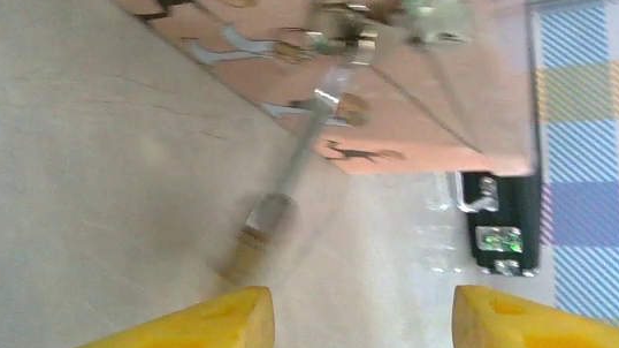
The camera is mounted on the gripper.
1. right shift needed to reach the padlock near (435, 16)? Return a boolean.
true
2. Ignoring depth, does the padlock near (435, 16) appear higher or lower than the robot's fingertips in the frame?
higher
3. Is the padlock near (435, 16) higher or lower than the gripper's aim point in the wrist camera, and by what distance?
5 cm up
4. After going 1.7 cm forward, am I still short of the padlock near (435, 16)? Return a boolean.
true
